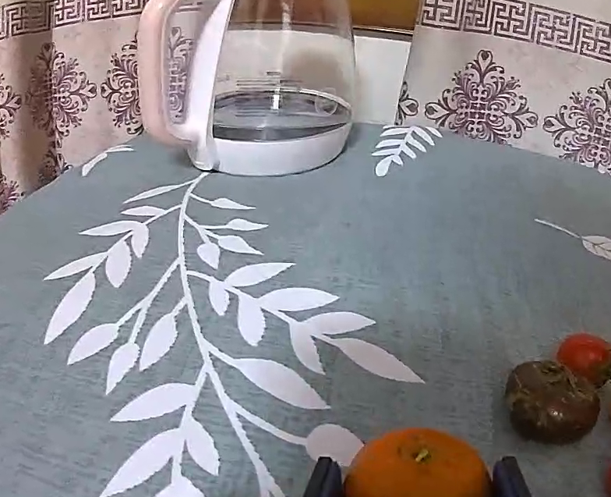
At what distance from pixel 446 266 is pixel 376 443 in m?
0.175

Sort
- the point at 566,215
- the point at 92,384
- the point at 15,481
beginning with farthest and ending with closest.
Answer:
the point at 566,215 → the point at 92,384 → the point at 15,481

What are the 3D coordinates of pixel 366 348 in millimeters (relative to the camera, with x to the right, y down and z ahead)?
(27, 44, 210)

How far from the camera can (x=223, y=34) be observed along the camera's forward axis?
33.8 centimetres

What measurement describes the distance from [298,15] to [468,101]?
10.14 inches

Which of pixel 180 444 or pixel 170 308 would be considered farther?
pixel 170 308

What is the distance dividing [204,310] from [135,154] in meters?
0.245

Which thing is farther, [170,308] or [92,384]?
[170,308]

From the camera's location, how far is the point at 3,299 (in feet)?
0.757

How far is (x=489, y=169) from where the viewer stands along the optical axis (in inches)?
16.39

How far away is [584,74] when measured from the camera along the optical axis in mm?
474

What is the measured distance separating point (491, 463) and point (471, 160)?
0.335m

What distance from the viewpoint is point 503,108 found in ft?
1.724

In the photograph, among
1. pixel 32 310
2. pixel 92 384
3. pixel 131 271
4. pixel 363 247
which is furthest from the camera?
pixel 363 247

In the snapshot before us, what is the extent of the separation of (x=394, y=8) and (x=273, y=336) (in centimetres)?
47.2

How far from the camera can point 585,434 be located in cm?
15.8

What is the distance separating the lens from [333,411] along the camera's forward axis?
17.8 centimetres

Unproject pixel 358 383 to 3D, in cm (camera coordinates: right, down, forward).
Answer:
(2.1, 5.5, 19.1)

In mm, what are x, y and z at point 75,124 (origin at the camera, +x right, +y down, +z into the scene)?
(-321, -182, 597)

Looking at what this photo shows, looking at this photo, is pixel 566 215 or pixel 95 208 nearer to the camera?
pixel 95 208

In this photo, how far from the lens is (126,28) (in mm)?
525

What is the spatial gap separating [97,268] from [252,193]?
131 mm

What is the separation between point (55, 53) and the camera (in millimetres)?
557
